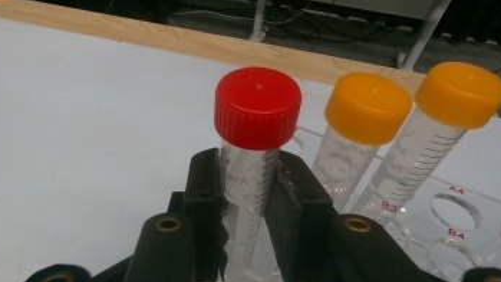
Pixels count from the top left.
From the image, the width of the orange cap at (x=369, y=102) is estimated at 19 millimetres.
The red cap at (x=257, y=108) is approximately 18 millimetres in width.
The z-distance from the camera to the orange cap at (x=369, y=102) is 81 millimetres.
